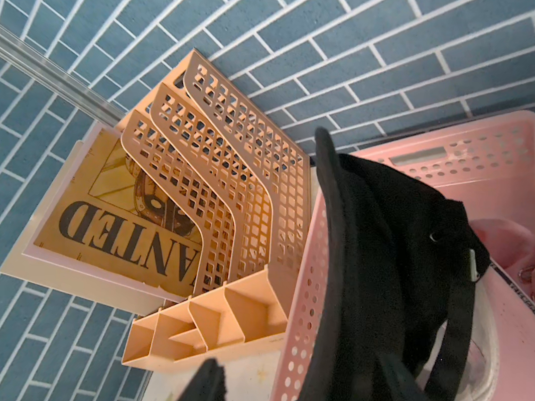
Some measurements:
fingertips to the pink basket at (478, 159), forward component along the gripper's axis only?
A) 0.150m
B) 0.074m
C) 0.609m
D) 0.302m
D
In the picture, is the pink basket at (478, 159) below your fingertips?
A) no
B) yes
A
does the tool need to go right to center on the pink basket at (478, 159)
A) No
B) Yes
B
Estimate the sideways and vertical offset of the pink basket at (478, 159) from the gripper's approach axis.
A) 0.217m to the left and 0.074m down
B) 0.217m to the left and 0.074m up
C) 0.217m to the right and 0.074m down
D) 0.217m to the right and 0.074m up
C
